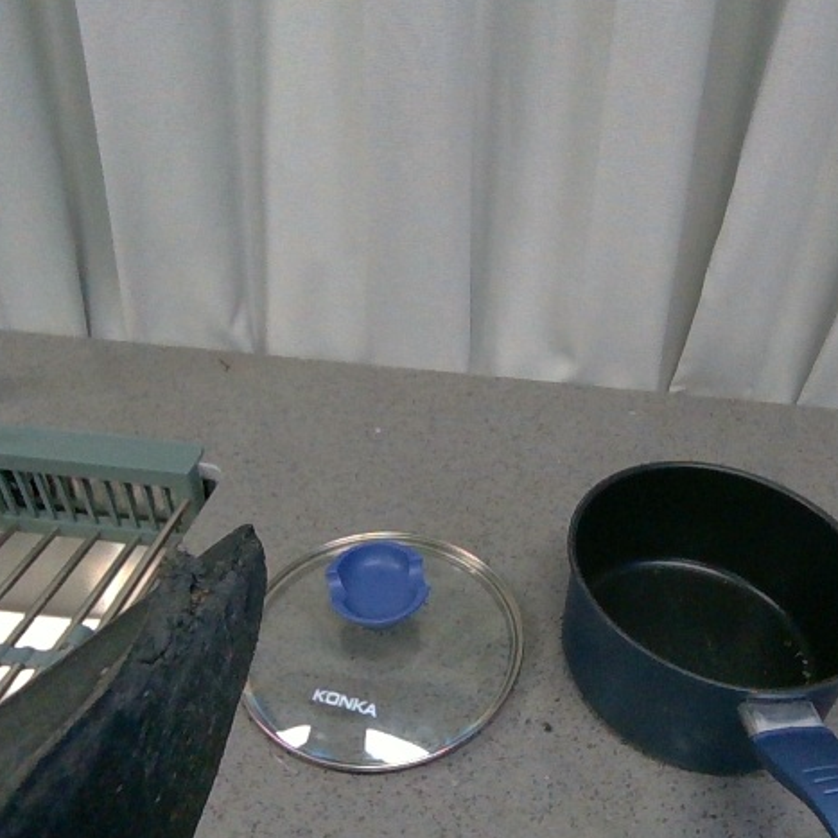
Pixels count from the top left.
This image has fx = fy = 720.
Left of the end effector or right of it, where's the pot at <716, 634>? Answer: Confirmed: right.
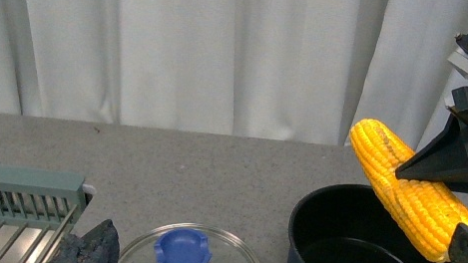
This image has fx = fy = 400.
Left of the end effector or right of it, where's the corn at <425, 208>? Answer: Confirmed: right.
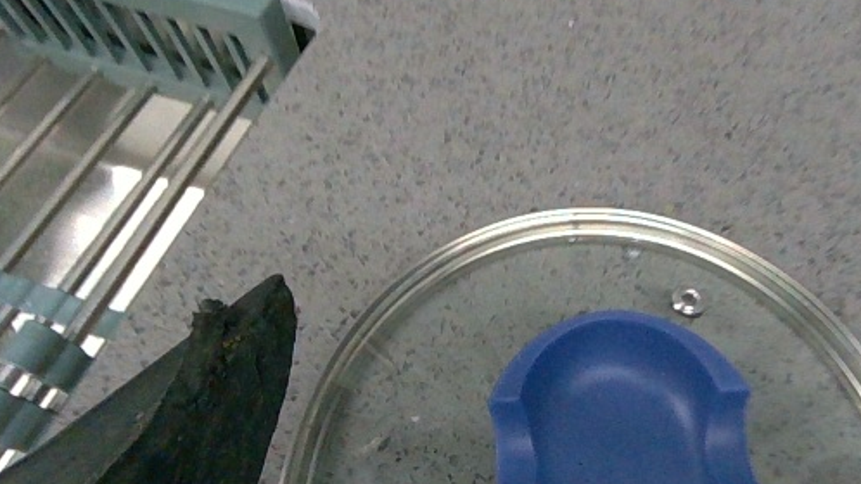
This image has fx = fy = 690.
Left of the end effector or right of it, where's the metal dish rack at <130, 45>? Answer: Confirmed: left.
